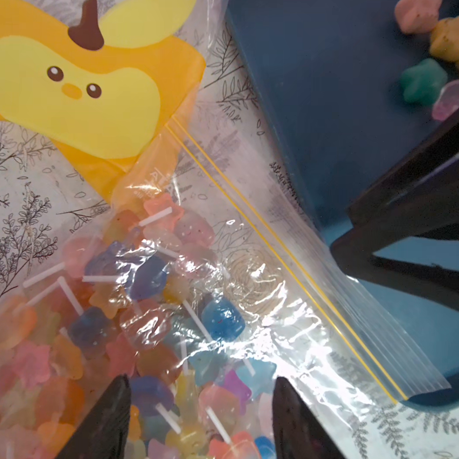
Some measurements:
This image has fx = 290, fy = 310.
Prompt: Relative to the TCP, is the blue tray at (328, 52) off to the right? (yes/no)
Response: yes

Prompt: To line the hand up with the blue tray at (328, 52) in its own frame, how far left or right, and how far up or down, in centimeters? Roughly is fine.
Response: right 7 centimeters, then up 9 centimeters

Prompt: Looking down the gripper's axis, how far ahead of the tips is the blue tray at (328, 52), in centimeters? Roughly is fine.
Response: 13 centimeters

